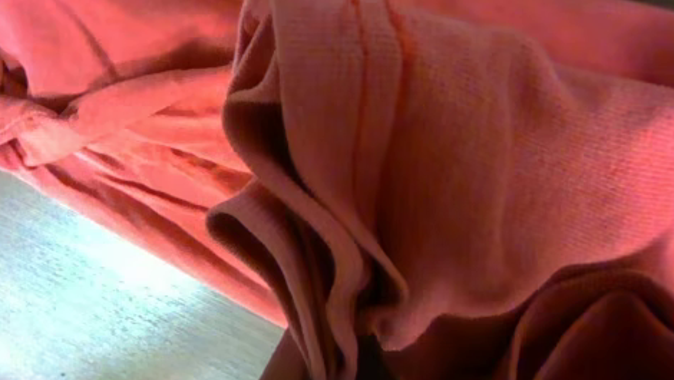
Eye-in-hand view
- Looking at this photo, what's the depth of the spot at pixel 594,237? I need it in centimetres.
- 12.2 centimetres.
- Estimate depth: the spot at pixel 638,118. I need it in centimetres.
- 11.2 centimetres.
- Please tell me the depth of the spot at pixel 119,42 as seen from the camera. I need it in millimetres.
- 169 millimetres.
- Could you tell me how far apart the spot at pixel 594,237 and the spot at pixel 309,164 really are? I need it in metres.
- 0.083 metres.
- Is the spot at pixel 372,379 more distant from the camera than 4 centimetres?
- Yes.
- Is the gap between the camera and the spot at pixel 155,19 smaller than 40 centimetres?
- Yes.
